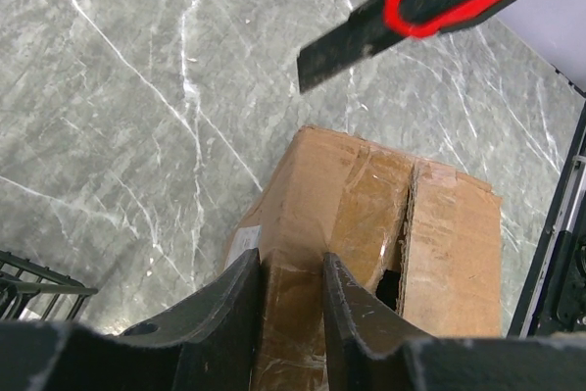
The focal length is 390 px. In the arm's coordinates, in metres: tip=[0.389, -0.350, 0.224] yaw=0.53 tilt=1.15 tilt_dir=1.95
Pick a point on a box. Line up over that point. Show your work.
Box: pixel (355, 198)
Going straight down, the gripper lands at: (292, 260)
Error right in the picture ≈ 0.022 m
Error up in the picture ≈ 0.024 m
Picture right, in the arm's axes = (cos(yaw), sin(yaw)) = (cos(0.53), sin(0.53)) = (0.863, 0.506)
Picture up, in the arm's axes = (-sin(yaw), cos(yaw)) = (-0.506, 0.863)
Move = error right × picture right + error up × picture up = 0.022 × (0.863, 0.506) + 0.024 × (-0.506, 0.863) = (0.007, 0.032) m
Goal = tip + move = (0.389, -0.350) + (0.007, 0.032) = (0.396, -0.318) m
Length of the move = √(0.007² + 0.032²) = 0.033 m
Lined up before moving (within 0.02 m)? 0.033 ≥ 0.02, so no
